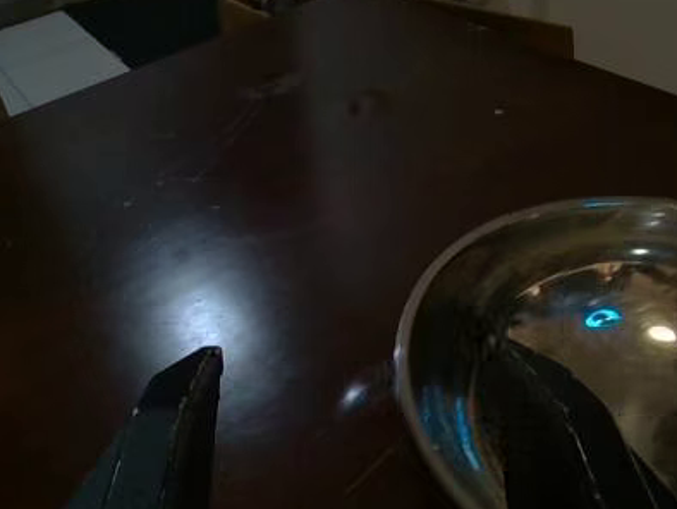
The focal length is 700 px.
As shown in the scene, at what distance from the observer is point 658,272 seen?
0.269 metres

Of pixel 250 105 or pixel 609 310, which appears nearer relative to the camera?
pixel 609 310

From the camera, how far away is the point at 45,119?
1.784 ft

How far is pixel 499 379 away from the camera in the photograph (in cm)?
10.7

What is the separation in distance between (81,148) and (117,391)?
24.8 centimetres

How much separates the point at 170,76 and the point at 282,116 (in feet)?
0.437

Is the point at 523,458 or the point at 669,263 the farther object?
the point at 669,263

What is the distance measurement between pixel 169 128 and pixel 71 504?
0.467 m

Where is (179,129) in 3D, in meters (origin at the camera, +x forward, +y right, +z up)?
(0.510, -0.117, 0.092)

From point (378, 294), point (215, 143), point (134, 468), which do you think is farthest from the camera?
point (215, 143)

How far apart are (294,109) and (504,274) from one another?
28.1 centimetres

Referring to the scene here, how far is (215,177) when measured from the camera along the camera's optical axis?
1.492 feet

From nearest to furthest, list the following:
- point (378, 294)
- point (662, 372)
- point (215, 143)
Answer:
point (662, 372) → point (378, 294) → point (215, 143)

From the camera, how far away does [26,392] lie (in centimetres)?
32.1

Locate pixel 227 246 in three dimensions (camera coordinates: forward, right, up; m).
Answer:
(0.395, -0.063, 0.005)

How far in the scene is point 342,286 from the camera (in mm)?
363

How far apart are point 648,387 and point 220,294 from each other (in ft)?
0.677

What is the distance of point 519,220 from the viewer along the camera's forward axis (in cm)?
27.3

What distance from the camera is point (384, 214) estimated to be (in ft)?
1.341

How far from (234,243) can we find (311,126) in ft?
0.449

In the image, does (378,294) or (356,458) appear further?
(378,294)

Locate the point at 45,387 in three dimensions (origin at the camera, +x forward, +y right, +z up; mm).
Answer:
(322, -139, -63)

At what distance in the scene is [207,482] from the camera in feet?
0.304
